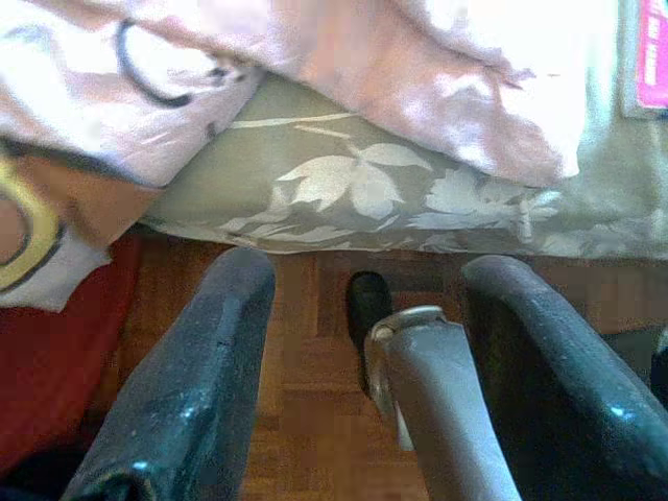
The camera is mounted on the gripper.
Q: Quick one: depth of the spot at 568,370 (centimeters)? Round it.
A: 6 centimeters
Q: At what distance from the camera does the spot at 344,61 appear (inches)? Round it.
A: 9 inches
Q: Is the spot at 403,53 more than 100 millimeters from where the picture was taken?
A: yes
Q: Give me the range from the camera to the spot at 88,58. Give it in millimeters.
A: 195 millimeters
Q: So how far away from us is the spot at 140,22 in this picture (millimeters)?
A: 199 millimeters
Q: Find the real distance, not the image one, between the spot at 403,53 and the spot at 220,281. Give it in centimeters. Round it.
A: 19 centimeters
